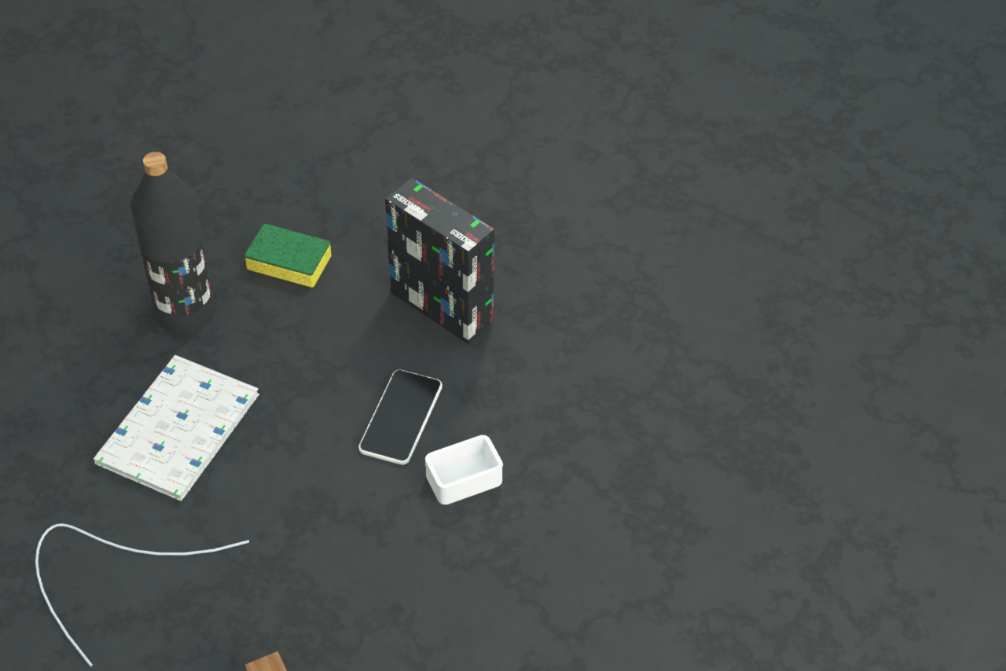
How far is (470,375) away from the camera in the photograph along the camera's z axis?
240.0 centimetres

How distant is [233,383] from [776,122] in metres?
1.01

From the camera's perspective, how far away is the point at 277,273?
2505 millimetres

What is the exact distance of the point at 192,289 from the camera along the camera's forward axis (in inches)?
93.72

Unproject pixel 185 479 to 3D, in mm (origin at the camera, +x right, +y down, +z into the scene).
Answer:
(-431, 196, 2259)

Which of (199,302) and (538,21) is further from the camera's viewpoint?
(538,21)

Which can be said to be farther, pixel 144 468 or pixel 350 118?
pixel 350 118

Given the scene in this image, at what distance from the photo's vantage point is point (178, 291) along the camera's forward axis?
93.38 inches

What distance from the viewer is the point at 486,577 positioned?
85.94 inches

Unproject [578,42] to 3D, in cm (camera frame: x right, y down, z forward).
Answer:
(13.0, -50.5, 287.3)

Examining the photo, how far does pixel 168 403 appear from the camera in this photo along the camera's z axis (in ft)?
7.68

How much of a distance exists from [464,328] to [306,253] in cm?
28.0

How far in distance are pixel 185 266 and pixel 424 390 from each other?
0.38 m

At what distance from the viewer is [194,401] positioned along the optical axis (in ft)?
7.70

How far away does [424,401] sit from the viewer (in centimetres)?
235.8

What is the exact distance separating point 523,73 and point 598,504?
2.894 feet

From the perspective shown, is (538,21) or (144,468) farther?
(538,21)
